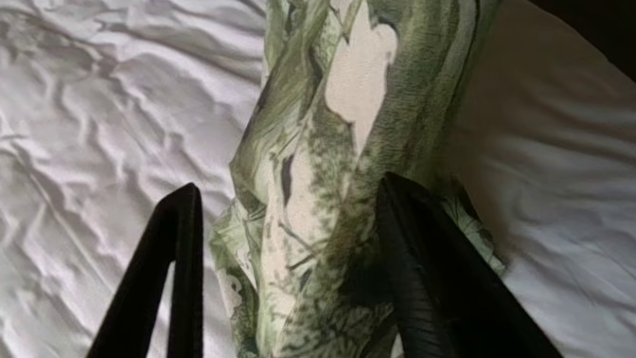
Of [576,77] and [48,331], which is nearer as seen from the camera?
[48,331]

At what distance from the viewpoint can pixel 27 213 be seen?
1.889 ft

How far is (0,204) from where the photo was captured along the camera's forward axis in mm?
579

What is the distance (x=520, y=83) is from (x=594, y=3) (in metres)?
0.807

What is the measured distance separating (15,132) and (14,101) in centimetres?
4.0

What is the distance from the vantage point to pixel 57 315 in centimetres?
52.6

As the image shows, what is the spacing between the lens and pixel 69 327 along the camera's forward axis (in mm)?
522

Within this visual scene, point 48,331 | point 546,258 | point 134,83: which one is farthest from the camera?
point 134,83

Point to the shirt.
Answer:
[360,125]

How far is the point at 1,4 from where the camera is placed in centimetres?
71.5

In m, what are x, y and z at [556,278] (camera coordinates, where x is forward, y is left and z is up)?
(0.577, -0.211, -0.092)

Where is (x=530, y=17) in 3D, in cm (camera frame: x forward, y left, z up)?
(74.9, -23.6, 18.1)

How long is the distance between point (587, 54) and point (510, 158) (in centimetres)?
18.3

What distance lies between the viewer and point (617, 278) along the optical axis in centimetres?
58.1

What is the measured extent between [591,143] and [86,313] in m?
0.522

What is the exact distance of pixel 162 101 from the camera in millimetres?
654

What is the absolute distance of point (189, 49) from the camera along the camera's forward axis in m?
0.692

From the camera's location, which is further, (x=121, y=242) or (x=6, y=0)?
(x=6, y=0)
